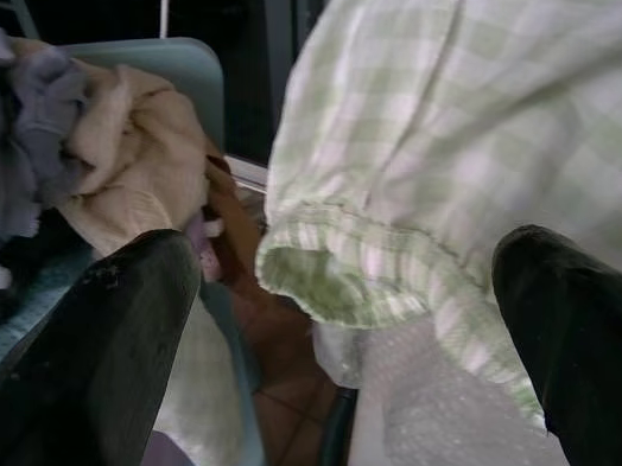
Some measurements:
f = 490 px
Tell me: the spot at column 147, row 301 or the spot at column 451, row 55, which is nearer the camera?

The spot at column 147, row 301

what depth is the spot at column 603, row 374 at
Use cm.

6.7 cm

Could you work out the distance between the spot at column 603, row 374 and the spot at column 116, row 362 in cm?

6.7 cm

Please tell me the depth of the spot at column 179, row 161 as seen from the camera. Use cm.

38.5 cm

